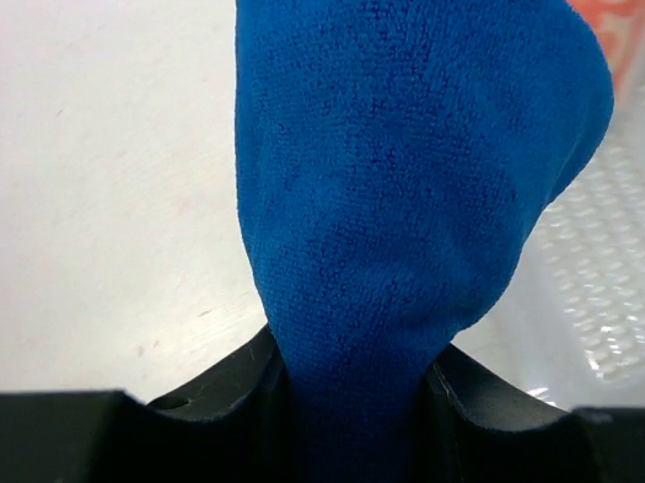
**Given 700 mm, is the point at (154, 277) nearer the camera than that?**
yes

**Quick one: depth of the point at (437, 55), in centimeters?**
8.2 cm, roughly.

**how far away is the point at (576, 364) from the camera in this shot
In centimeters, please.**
Depth: 29.0 cm.

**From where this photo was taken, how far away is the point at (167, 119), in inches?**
That's 15.5 in.

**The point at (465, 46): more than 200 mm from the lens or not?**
no

